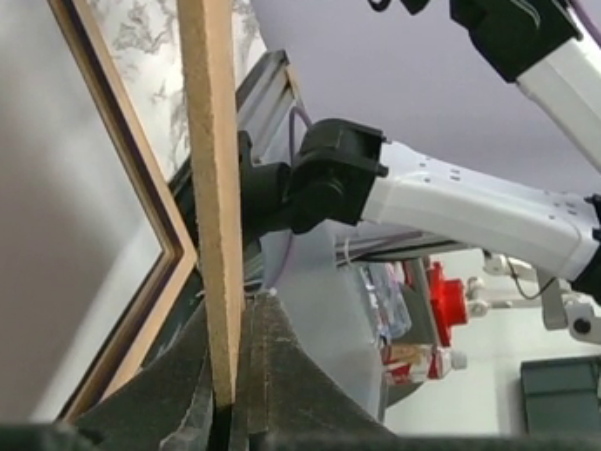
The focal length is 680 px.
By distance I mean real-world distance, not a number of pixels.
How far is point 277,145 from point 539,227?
0.338m

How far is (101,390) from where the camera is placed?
0.410 m

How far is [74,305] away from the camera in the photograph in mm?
410

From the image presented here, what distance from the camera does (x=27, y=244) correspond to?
0.379 metres

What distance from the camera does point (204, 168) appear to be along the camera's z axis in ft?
0.262

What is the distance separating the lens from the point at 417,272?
5.003 feet

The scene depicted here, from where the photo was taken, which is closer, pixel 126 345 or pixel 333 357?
pixel 126 345

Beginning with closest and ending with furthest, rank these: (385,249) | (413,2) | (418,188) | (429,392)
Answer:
(413,2) < (418,188) < (385,249) < (429,392)

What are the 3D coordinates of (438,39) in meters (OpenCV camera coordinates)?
(0.165, -0.224, 0.824)

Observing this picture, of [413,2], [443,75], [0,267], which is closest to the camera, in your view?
[0,267]

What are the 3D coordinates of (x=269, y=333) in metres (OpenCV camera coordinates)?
(-0.005, 0.018, 0.115)

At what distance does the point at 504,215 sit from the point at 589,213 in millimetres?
78

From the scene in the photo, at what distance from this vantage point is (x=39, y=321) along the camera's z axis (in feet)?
1.244

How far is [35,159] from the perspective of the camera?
39.7 cm

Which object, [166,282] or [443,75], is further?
[443,75]

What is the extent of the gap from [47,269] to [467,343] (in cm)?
279.2

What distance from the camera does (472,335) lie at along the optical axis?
3.036 m

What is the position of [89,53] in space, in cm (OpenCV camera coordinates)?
(-14.2, -11.6, 45.2)

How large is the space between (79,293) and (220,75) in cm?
36.3

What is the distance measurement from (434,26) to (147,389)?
0.792m

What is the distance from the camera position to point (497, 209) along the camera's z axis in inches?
22.44

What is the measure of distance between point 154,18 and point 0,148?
240 millimetres

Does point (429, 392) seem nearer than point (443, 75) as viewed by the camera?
No
